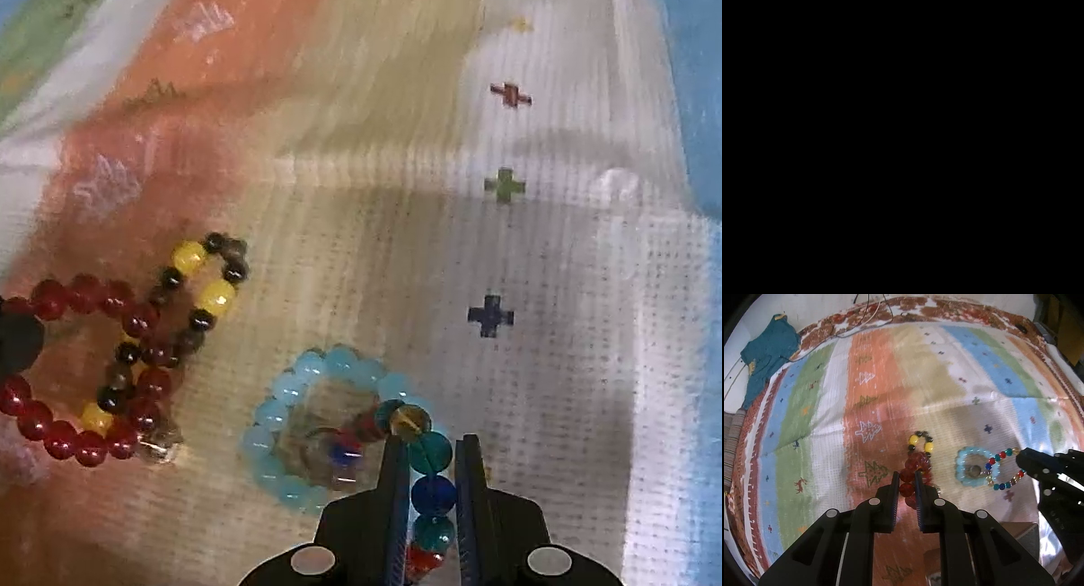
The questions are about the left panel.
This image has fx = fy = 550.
**Question:** which of the spot at column 316, row 76 and the spot at column 272, row 422 does the camera see from farther away
A. the spot at column 272, row 422
B. the spot at column 316, row 76
**Answer:** B

**Question:** distance camera the spot at column 392, row 265
A. 38.1 centimetres
B. 21.1 centimetres
**Answer:** B

**Question:** what's the real distance the spot at column 392, row 265 to the spot at column 170, row 323
A. 9.2 centimetres
B. 15.3 centimetres
**Answer:** A

**Question:** What is the distance between the camera and the spot at column 447, row 504?
A. 11.6 centimetres
B. 7.0 centimetres
**Answer:** A

**Question:** Let me know the depth of the spot at column 170, row 323.
A. 38.3 centimetres
B. 68.1 centimetres
C. 12.2 centimetres
D. 21.6 centimetres
**Answer:** D

**Question:** Which one is more distant from the lens: the spot at column 290, row 230 or the spot at column 476, row 575?
A. the spot at column 290, row 230
B. the spot at column 476, row 575
**Answer:** A

